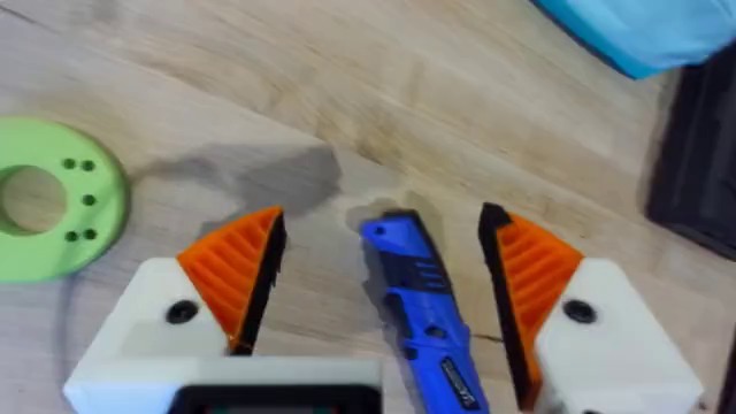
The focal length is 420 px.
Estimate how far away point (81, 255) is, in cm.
23.1
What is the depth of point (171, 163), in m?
0.265
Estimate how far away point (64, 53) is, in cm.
24.1
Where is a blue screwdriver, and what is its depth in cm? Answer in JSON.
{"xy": [420, 316], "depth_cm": 29.0}
